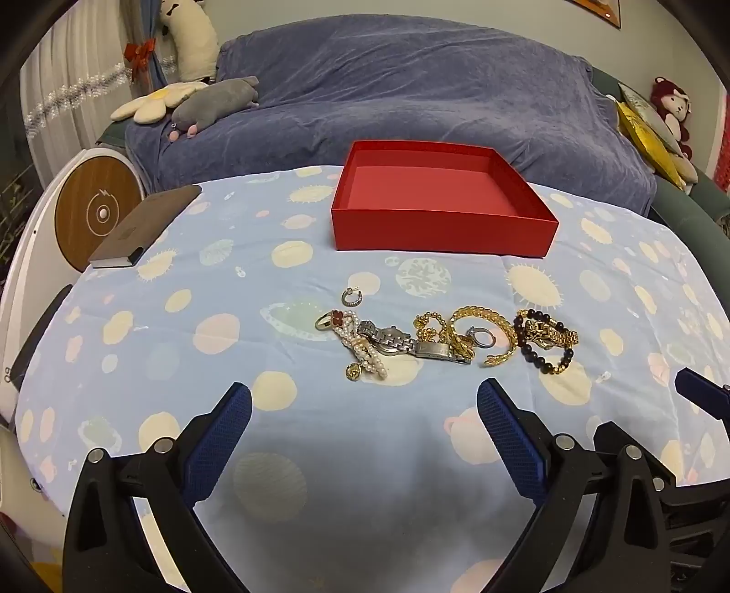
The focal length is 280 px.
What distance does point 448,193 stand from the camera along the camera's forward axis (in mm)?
370

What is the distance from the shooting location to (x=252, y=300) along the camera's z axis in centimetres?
24.8

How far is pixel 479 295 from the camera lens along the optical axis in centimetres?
24.4

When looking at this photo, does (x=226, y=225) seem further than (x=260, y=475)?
Yes

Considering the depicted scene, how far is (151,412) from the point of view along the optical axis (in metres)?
0.170

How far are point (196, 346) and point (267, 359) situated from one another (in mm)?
72

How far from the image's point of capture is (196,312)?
0.788 ft

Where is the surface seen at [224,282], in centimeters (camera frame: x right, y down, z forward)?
(-14.7, -2.5, 26.6)

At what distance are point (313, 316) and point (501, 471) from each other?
0.610 ft

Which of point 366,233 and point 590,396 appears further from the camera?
point 366,233

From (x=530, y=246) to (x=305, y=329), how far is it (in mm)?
246

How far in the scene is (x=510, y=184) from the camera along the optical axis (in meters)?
0.350

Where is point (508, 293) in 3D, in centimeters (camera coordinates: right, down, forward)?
(13.4, -1.2, 24.4)

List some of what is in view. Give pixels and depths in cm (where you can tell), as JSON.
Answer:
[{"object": "gold chain bracelet", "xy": [484, 322]}, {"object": "dark bead bracelet", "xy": [545, 342]}, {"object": "red flower", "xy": [337, 319], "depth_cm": 22.1}, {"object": "dark notebook", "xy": [146, 226], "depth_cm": 33.9}, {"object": "open red box", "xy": [445, 233], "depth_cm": 26.6}, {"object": "round wooden disc", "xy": [98, 212]}]

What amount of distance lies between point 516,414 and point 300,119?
0.984m

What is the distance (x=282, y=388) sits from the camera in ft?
0.625

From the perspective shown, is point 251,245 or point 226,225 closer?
point 251,245

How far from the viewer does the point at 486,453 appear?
0.154m
